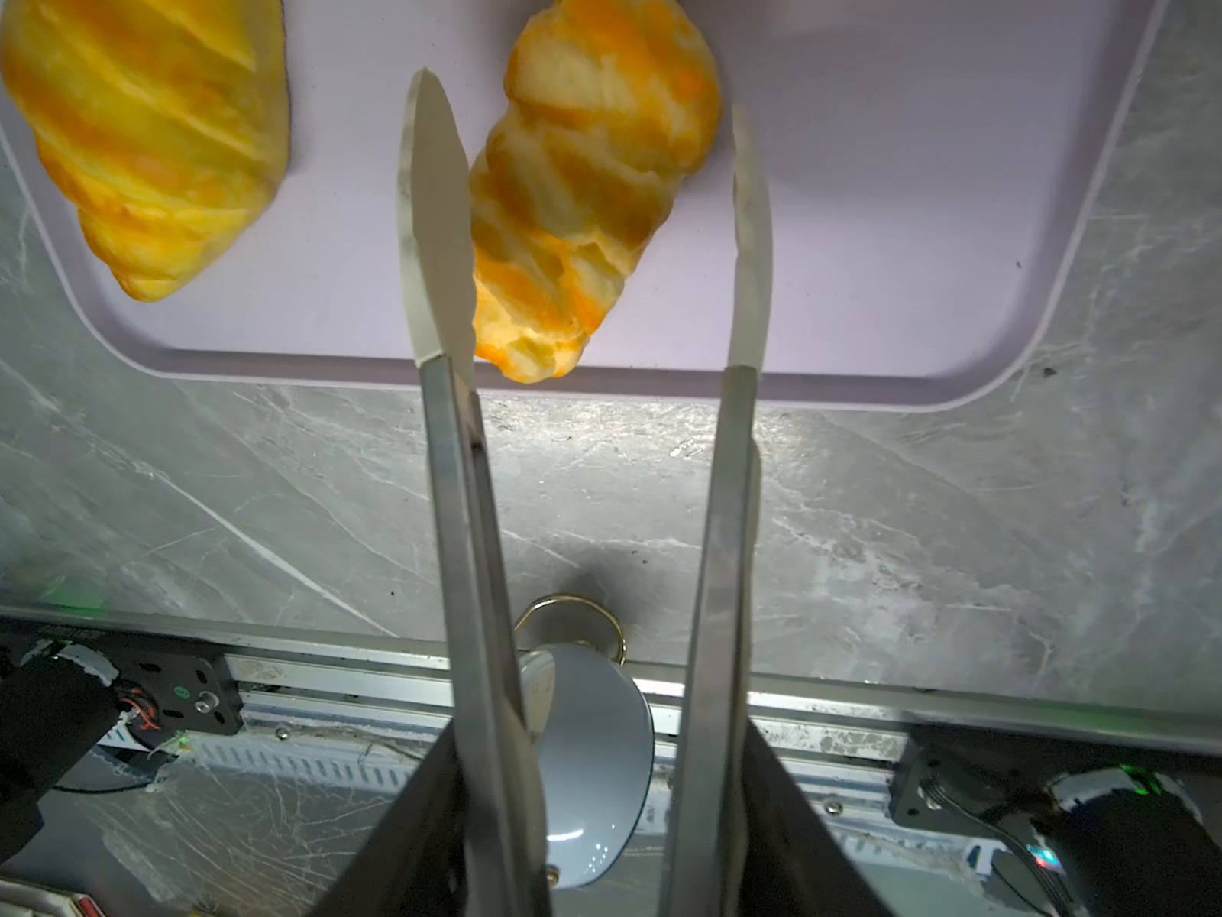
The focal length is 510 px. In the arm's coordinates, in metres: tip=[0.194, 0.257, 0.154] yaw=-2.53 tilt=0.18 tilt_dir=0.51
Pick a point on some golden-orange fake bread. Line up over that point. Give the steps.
Golden-orange fake bread: at (147, 87)
Spot straight below the gripper: (648, 415)
Gap right in the picture ≈ -0.146 m
Gap up in the picture ≈ 0.109 m
Picture right, in the arm's axes = (cos(yaw), sin(yaw)) = (cos(-2.53), sin(-2.53)) = (-0.819, -0.574)
Picture up, in the arm's axes = (-sin(yaw), cos(yaw)) = (0.574, -0.819)
Move = gap right * picture right + gap up * picture up = -0.146 * (-0.819, -0.574) + 0.109 * (0.574, -0.819) = (0.182, -0.005) m
Target = tip + move = (0.194, 0.257) + (0.182, -0.005) = (0.376, 0.252) m
Length of the move = sqrt(0.182^2 + (-0.005)^2) = 0.182 m
Already lined up (within 0.02 m)? 0.182 >= 0.02, so no
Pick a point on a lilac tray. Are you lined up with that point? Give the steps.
Lilac tray: at (937, 116)
Spot straight below the gripper: (648, 415)
Gap right in the picture ≈ 0.086 m
Gap up in the picture ≈ 0.103 m
Picture right, in the arm's axes = (cos(yaw), sin(yaw)) = (cos(-2.53), sin(-2.53)) = (-0.819, -0.574)
Picture up, in the arm's axes = (-sin(yaw), cos(yaw)) = (0.574, -0.819)
Move = gap right * picture right + gap up * picture up = 0.086 * (-0.819, -0.574) + 0.103 * (0.574, -0.819) = (-0.011, -0.134) m
Target = tip + move = (0.194, 0.257) + (-0.011, -0.134) = (0.183, 0.123) m
Length of the move = sqrt((-0.011)^2 + (-0.134)^2) = 0.134 m
Lined up (within 0.02 m)? 0.134 >= 0.02, so no
